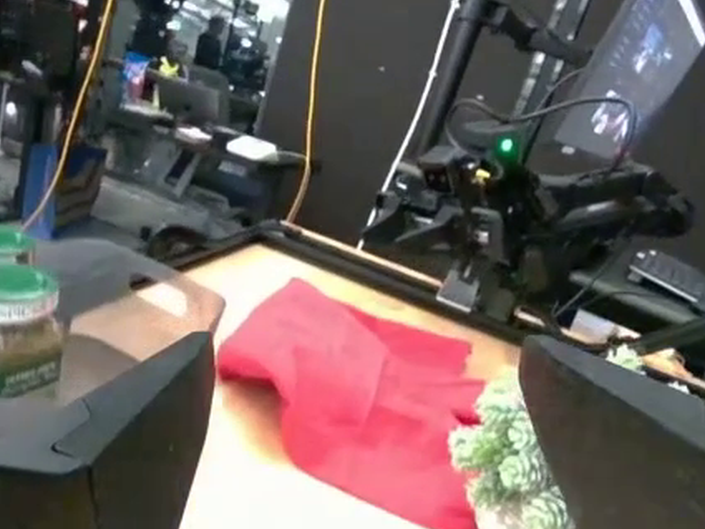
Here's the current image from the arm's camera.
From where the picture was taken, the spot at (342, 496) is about 0.36 metres away.
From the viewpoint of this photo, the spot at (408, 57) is 2.74 metres away.
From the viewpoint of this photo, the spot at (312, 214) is 3.06 metres away.
